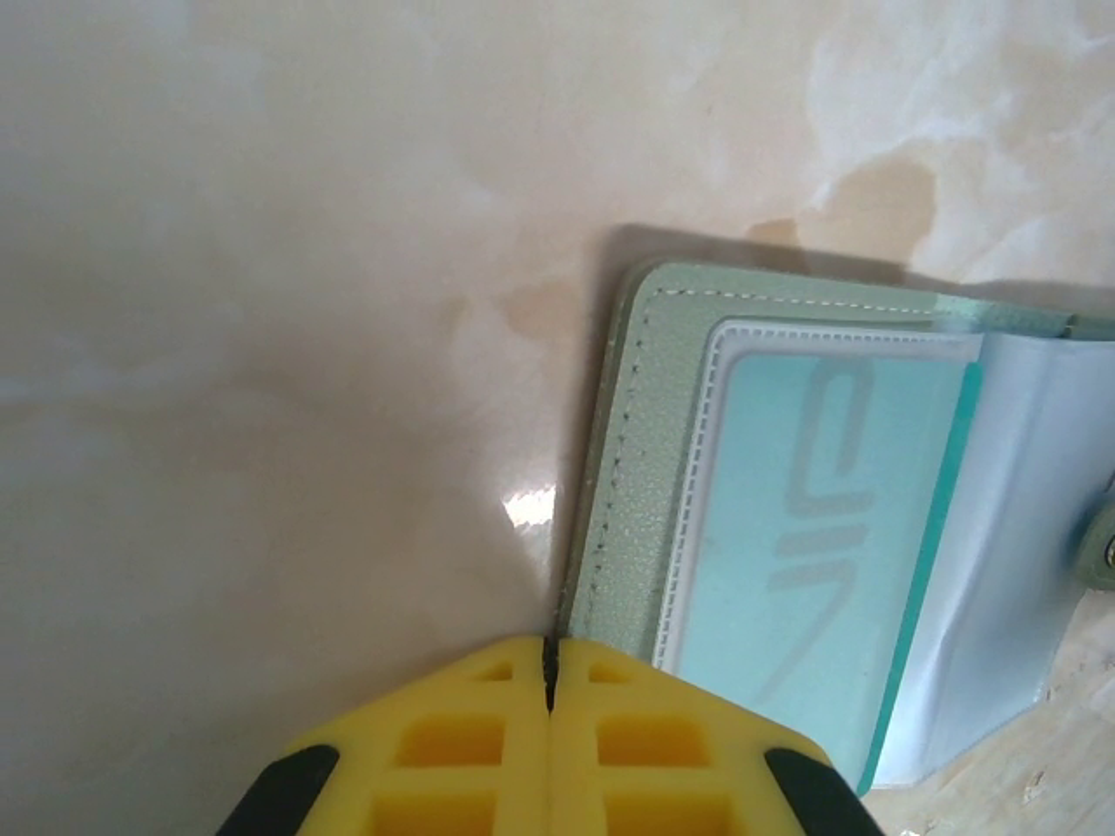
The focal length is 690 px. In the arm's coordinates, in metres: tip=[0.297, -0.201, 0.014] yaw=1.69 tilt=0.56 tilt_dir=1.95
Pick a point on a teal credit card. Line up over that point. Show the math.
Teal credit card: pixel (826, 457)
Where the gripper would land: (545, 666)
Error right in the image ≈ 0.043 m
Error up in the image ≈ 0.025 m
Image right, in the arm's axes = (cos(yaw), sin(yaw)) = (cos(1.69), sin(1.69)) = (-0.119, 0.993)
Image up, in the arm's axes = (-sin(yaw), cos(yaw)) = (-0.993, -0.119)
Move = error right × image right + error up × image up = 0.043 × (-0.119, 0.993) + 0.025 × (-0.993, -0.119) = (-0.030, 0.040) m
New position = tip + move = (0.297, -0.201) + (-0.030, 0.040) = (0.267, -0.161) m
Length of the move = √((-0.030)² + 0.040²) = 0.050 m
Lined up to begin with (within 0.02 m)? 0.050 ≥ 0.02, so no
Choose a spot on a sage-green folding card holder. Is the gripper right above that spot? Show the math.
Sage-green folding card holder: pixel (795, 431)
Where the gripper would land: (545, 666)
Error right in the image ≈ 0.036 m
Error up in the image ≈ 0.031 m
Image right, in the arm's axes = (cos(yaw), sin(yaw)) = (cos(1.69), sin(1.69)) = (-0.119, 0.993)
Image up, in the arm's axes = (-sin(yaw), cos(yaw)) = (-0.993, -0.119)
Move = error right × image right + error up × image up = 0.036 × (-0.119, 0.993) + 0.031 × (-0.993, -0.119) = (-0.035, 0.032) m
New position = tip + move = (0.297, -0.201) + (-0.035, 0.032) = (0.262, -0.169) m
Length of the move = √((-0.035)² + 0.032²) = 0.047 m
Lined up (within 0.02 m)? 0.047 ≥ 0.02, so no
